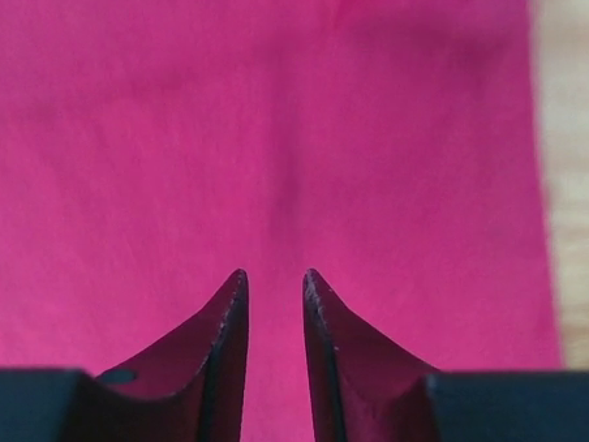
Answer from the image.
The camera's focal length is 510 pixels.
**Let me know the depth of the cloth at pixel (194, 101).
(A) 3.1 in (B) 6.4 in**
(B) 6.4 in

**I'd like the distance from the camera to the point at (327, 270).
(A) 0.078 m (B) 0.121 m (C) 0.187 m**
(C) 0.187 m

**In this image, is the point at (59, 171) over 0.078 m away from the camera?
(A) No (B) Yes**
(B) Yes

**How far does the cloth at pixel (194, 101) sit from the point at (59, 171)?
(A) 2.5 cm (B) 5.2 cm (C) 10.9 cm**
(B) 5.2 cm

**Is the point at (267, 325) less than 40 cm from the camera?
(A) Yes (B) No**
(A) Yes

